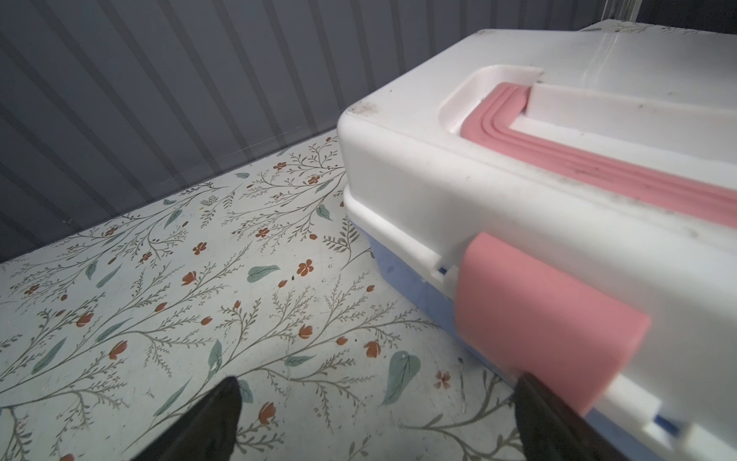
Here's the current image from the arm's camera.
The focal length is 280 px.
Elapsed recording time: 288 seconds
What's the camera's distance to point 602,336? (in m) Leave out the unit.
0.069
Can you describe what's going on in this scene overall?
A plastic container with a pale lid sits on the right, resting on a surface printed with leaves, thin stems and small flowers. Two dark, blurry gripper tips poke in at the bottom edge, and a ribbed panel stands behind everything.
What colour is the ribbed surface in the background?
It is dark grey.
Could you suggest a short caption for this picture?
Plastic container on a floral-patterned surface
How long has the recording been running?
It has been running for 288 seconds.
